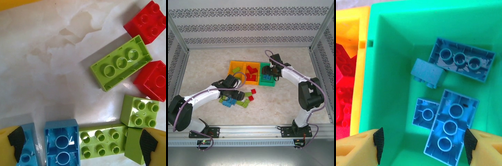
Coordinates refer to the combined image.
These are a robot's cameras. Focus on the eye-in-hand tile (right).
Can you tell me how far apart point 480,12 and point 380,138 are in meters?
0.116

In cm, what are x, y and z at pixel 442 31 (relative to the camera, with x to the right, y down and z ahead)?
(2.4, -5.3, 14.0)

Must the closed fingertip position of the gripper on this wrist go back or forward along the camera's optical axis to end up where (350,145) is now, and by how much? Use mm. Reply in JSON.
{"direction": "back", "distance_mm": 22}

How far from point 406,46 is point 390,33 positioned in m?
0.034

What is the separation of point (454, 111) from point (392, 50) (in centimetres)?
8.7

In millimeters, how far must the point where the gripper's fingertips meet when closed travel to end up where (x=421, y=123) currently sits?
65

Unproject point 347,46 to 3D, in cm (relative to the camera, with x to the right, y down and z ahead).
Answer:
(-11.4, -5.8, 22.0)

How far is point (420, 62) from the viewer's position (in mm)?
148

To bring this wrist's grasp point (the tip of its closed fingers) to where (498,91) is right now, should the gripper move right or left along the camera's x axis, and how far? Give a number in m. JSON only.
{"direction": "right", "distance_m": 0.068}

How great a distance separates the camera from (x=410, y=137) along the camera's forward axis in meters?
0.182

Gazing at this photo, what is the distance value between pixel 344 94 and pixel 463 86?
0.162m

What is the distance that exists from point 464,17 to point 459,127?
0.095m

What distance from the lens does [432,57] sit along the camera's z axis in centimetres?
15.6

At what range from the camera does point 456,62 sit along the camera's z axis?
5.77 inches

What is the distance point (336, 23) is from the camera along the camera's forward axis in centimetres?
14.0

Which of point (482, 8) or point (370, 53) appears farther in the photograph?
point (370, 53)

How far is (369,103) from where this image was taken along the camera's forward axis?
0.116 m

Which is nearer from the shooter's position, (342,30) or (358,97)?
(358,97)

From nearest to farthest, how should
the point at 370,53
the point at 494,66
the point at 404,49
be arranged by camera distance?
1. the point at 370,53
2. the point at 494,66
3. the point at 404,49

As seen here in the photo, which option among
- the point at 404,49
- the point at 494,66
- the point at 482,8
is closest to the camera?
the point at 482,8

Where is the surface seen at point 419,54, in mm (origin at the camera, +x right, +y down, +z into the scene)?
(1, -39, 183)

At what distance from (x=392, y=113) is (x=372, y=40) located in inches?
3.10

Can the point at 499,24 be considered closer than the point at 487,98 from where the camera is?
Yes

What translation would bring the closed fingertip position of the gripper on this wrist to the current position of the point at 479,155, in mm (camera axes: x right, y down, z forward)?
(28, 2, -24)

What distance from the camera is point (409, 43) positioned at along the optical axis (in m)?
0.175

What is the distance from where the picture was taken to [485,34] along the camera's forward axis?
135mm

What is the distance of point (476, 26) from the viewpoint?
0.122m
